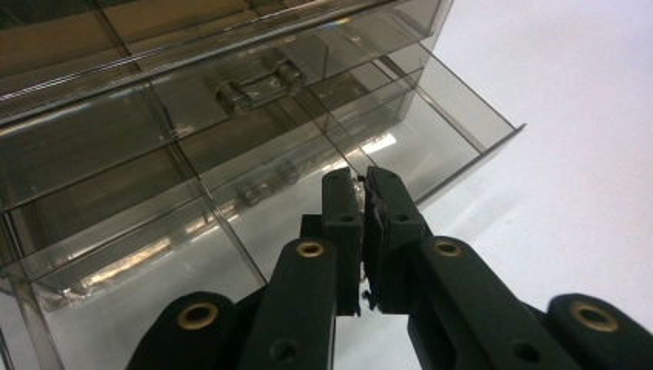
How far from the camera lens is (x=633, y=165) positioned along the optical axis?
0.25 metres

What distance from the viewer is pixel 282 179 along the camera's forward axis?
0.21 meters

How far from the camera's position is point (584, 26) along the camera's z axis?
35.6 cm

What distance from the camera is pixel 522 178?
23.6cm

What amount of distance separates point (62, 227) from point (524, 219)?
10.79 inches

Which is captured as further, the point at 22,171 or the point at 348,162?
the point at 348,162

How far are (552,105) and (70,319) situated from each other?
1.191ft

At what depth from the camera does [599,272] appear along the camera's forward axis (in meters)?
0.20

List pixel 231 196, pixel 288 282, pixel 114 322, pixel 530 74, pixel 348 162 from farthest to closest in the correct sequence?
pixel 530 74 → pixel 348 162 → pixel 231 196 → pixel 114 322 → pixel 288 282

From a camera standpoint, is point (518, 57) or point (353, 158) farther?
point (518, 57)

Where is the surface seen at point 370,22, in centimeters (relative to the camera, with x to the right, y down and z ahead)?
(2.0, -7.4, 15.1)

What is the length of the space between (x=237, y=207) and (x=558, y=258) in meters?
0.20

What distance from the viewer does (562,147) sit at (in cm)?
25.7

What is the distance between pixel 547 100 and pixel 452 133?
0.11 m

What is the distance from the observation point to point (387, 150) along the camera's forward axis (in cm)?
23.5

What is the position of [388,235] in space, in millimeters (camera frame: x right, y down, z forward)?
(15, 12, 80)

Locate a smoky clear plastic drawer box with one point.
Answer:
(231, 139)

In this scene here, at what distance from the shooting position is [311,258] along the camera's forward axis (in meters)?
0.07
